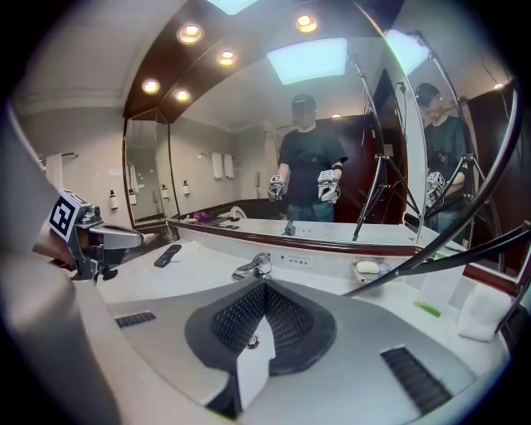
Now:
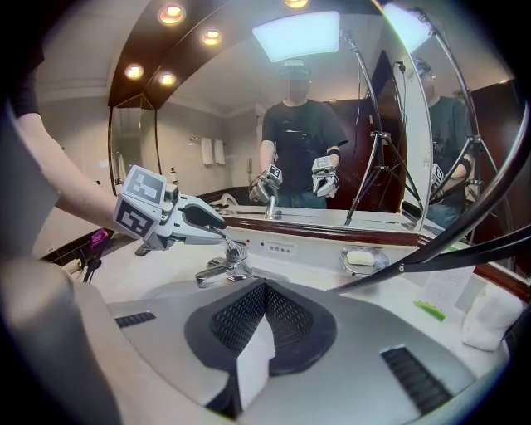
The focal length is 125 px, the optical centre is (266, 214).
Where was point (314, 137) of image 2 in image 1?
[320, 156]
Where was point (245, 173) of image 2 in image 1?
[253, 187]
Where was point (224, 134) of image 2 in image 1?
[233, 149]
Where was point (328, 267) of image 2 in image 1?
[340, 276]
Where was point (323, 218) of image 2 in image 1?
[333, 233]
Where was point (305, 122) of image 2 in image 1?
[313, 143]
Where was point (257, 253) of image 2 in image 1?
[277, 265]
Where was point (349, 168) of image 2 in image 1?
[354, 184]
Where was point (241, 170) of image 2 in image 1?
[249, 183]
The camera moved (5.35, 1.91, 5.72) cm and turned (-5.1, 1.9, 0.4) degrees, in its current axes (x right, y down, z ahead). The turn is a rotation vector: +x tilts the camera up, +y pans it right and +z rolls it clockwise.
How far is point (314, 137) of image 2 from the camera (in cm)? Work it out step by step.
In image 1: (320, 156)
Lens distortion: too large to triangulate
Depth by eye ≈ 71.3 cm
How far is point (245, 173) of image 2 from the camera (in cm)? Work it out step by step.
In image 1: (253, 187)
Lens distortion: small
Without the rotation = (253, 187) rotated by (5.1, -1.9, -0.4) degrees = (248, 175)
Disparity in x = 248 - 245 = 3 px, too small to triangulate
Depth by eye ≈ 195.8 cm
